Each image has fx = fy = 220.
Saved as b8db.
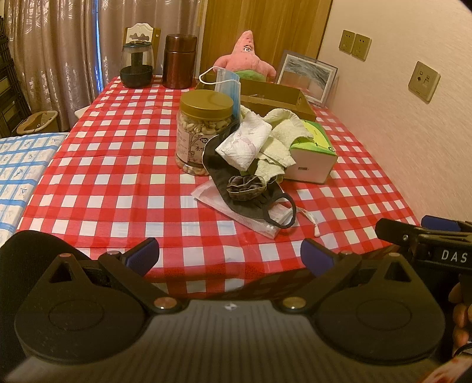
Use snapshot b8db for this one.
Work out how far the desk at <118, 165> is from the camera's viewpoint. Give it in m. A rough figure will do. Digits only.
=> 0.40
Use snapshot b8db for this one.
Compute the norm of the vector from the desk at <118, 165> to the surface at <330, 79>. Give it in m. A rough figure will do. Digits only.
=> 0.76
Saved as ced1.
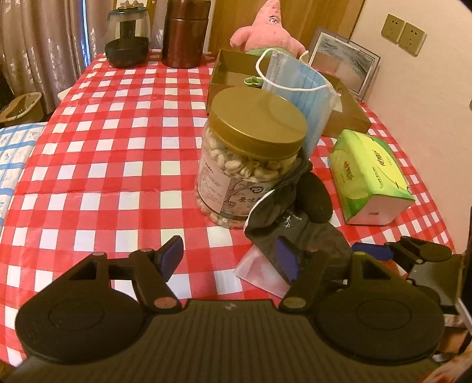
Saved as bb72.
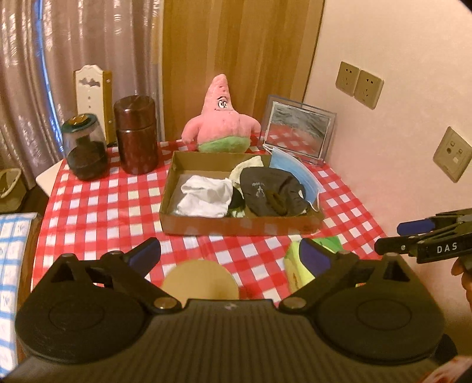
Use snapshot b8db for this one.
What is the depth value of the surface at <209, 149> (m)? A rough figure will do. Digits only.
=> 0.35
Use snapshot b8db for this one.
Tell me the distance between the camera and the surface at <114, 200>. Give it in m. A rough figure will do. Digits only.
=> 0.33
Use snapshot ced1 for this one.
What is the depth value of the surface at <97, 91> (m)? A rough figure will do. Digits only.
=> 0.39
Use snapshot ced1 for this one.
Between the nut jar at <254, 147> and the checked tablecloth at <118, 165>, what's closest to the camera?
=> nut jar
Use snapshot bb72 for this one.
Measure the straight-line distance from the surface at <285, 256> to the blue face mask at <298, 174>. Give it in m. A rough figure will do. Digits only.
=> 0.21
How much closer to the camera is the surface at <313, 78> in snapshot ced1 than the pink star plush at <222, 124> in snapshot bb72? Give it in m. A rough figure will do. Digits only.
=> 0.39
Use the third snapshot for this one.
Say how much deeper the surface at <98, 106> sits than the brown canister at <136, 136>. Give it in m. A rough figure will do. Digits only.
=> 0.42
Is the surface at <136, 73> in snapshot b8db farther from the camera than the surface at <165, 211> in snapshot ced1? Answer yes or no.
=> yes
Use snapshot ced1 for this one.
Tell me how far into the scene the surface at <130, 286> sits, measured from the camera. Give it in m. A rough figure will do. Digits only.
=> 0.19
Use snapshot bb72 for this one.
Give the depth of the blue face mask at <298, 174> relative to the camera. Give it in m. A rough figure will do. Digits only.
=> 0.51
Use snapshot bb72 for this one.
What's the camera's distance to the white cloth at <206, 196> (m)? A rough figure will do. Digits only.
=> 0.43
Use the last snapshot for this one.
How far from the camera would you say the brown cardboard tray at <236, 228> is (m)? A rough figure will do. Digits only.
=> 0.43
